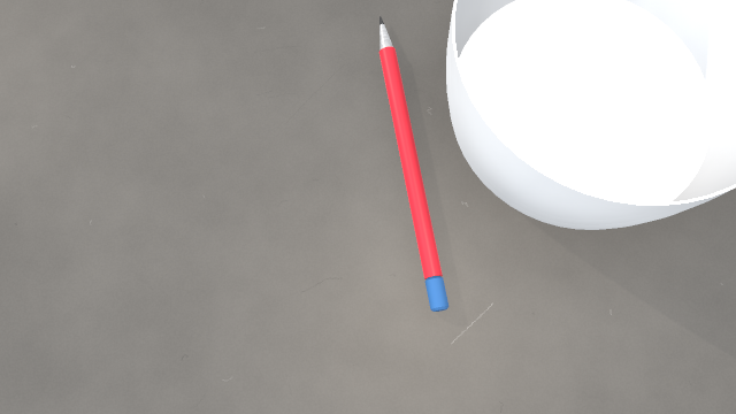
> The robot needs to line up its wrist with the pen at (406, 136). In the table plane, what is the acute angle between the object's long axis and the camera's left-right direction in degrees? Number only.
80
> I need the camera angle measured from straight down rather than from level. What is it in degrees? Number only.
16
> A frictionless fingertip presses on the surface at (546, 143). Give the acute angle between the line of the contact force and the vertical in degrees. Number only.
0
